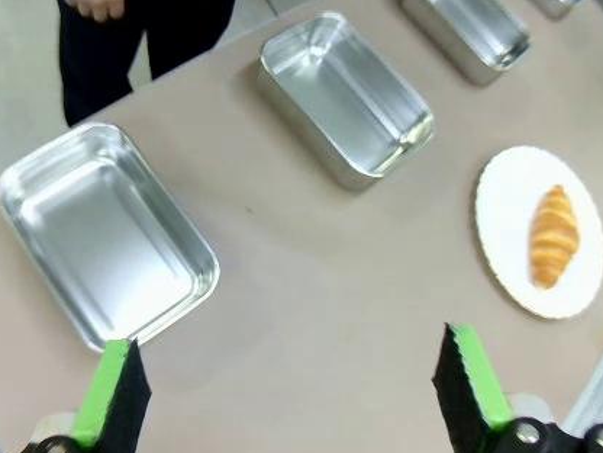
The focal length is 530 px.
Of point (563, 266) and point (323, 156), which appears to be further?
point (563, 266)

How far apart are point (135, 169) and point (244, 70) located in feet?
0.62

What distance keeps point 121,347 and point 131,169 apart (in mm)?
350

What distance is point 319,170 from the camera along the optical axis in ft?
1.80

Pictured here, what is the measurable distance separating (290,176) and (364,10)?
11.02 inches

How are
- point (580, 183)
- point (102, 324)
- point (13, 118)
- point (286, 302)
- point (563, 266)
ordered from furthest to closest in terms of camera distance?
point (13, 118) → point (580, 183) → point (563, 266) → point (286, 302) → point (102, 324)

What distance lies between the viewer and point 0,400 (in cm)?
38.0

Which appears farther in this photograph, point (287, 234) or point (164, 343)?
point (287, 234)

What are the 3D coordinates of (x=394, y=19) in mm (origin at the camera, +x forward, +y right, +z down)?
(669, 131, -277)

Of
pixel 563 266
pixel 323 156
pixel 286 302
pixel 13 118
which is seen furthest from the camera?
pixel 13 118

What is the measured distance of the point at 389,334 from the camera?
51.5 centimetres

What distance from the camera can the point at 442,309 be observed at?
54.4cm

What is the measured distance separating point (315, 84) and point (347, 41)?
6.2 centimetres

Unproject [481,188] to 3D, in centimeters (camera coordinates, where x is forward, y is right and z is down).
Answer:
(59.9, 21.5, -4.4)

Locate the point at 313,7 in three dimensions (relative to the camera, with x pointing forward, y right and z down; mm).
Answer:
(627, 20, -275)

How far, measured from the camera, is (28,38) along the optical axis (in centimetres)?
143.3

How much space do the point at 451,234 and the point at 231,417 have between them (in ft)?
1.02

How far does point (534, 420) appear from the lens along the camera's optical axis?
0.321ft

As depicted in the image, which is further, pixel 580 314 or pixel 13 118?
pixel 13 118

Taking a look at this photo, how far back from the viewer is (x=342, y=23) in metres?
0.56

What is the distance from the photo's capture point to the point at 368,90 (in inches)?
22.82

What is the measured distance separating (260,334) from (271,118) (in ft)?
0.75

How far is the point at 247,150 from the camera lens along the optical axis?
0.53 m
